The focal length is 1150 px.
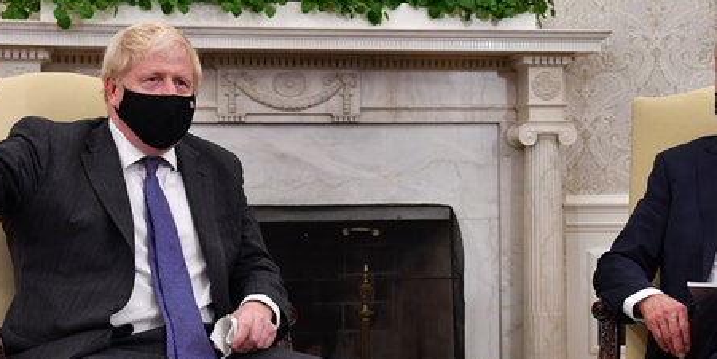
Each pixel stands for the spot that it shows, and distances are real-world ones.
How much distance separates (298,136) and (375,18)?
1.89 ft

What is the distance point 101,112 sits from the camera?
2931 millimetres

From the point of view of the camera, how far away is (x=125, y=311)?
97.3 inches

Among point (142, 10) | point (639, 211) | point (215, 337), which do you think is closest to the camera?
point (215, 337)

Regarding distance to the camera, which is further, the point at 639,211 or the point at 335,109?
the point at 335,109

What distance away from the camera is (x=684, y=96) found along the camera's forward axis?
3.20m

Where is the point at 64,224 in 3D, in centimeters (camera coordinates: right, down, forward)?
(-62, 9, 244)

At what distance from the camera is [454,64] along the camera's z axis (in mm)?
4543

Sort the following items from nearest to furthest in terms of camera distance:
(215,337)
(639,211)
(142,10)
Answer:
1. (215,337)
2. (639,211)
3. (142,10)

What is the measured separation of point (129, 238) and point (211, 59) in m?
2.02

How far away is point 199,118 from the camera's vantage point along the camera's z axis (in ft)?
14.5

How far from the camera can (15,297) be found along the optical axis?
252 cm

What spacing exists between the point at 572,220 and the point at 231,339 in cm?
251

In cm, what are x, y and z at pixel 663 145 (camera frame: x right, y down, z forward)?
(85, -9, 317)

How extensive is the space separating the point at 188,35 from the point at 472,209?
132 cm

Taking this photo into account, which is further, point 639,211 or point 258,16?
point 258,16

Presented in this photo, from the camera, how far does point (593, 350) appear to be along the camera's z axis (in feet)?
15.3

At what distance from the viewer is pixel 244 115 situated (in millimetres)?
4430

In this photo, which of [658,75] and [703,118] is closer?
[703,118]

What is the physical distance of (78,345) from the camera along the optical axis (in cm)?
237

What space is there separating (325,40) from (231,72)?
0.42 m

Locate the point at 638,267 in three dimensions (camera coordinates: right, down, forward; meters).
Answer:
(0.69, 0.22, 2.80)

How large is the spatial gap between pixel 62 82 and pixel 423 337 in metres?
1.99
